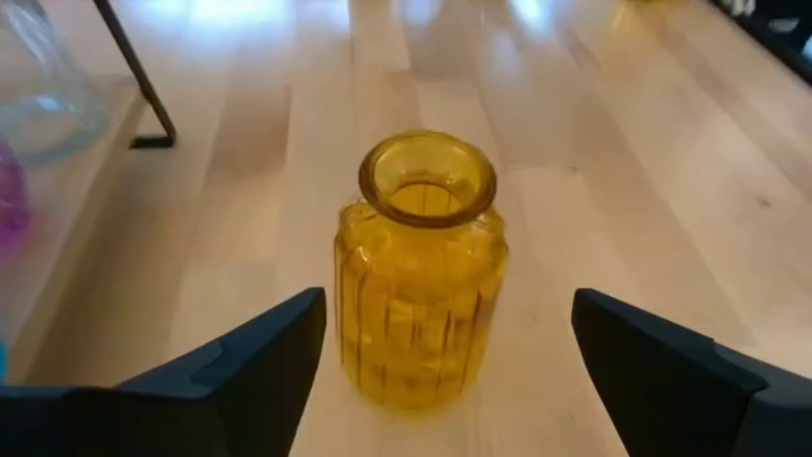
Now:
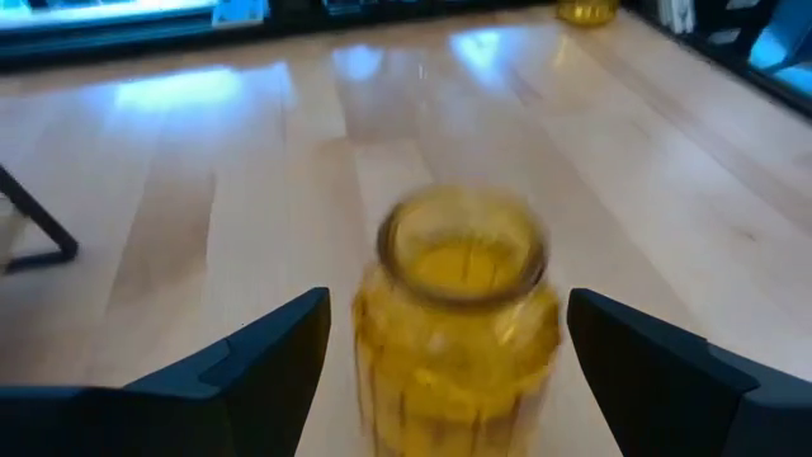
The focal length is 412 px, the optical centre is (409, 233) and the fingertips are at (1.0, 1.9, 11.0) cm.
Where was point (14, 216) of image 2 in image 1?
[139, 99]
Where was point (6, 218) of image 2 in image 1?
[133, 100]
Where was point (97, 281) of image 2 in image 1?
[193, 166]
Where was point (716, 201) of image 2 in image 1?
[743, 173]
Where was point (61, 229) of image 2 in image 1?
[168, 117]
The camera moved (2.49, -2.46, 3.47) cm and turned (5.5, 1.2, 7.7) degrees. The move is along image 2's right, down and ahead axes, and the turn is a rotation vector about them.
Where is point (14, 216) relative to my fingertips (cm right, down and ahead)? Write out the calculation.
Match in image 1: (139, 99)
Lens distortion: small
With the camera's turn undone = (139, 99) rotated by (-5.5, -1.2, -7.7) degrees = (120, 177)
Parallax in x = 120 - 14 = 106 px
Pixels from centre = 120 - 409 = -289 px
Depth = (focal length * move right - pixels from centre * move ahead) / parallax = (412 * 2.49 - (-289) * 3.47) / 106 = (1025.88 - (-1002.83)) / 106 = 2028.71 / 106 = 19.1 cm
Right of the camera: about -18.5 cm
Down from the camera: about -0.8 cm
Offset = (right, down, depth) - fingertips = (-18.5, -0.8, 19.1) - (1.0, 1.9, 11.0) = (-19.5, -2.7, 8.1) cm
Between the fingers? no
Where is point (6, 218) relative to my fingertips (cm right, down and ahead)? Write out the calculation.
Match in image 1: (133, 100)
Lens distortion: small
With the camera's turn undone = (133, 100) rotated by (-5.5, -1.2, -7.7) degrees = (114, 179)
Parallax in x = 114 - 6 = 108 px
Pixels from centre = 114 - 409 = -295 px
Depth = (focal length * move right - pixels from centre * move ahead) / parallax = (412 * 2.49 - (-295) * 3.47) / 108 = (1025.88 - (-1023.65)) / 108 = 2049.53 / 108 = 19.0 cm
Right of the camera: about -18.8 cm
Down from the camera: about -0.7 cm
Offset = (right, down, depth) - fingertips = (-18.8, -0.7, 19.0) - (1.0, 1.9, 11.0) = (-19.8, -2.6, 8.0) cm
Between the fingers? no
